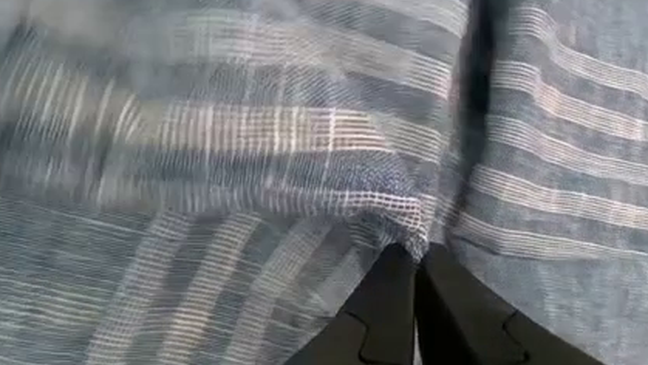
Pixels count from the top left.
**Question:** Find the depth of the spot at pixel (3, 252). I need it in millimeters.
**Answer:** 110 mm

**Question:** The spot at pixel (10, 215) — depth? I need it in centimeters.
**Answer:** 11.0 cm

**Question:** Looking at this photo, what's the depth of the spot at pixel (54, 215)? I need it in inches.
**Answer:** 4.4 in

